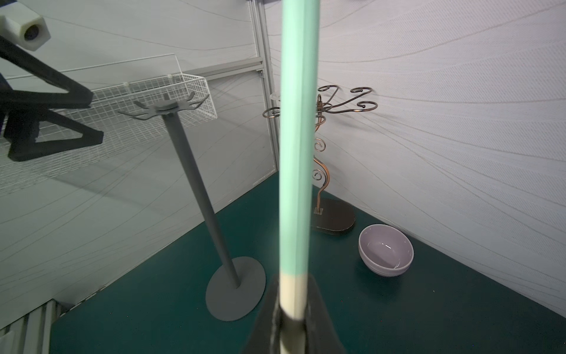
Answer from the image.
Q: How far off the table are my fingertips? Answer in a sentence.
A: I'd estimate 378mm.
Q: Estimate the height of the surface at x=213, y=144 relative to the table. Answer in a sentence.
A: Its height is 204mm.
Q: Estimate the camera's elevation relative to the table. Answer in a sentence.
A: The camera is at 472mm.
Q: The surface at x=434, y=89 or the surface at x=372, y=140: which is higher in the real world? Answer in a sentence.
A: The surface at x=434, y=89 is higher.
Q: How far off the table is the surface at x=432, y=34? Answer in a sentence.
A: Its height is 450mm.
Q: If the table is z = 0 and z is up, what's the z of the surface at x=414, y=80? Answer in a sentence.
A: It's 376mm up.
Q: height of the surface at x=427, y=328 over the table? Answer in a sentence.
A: It's 0mm up.
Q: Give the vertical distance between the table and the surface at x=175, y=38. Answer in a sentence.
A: It's 476mm up.
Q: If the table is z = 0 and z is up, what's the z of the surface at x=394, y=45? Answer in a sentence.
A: It's 434mm up.
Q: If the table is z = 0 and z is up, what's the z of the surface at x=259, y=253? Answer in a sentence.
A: It's 0mm up.
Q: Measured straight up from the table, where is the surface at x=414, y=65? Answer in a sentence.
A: Its height is 402mm.
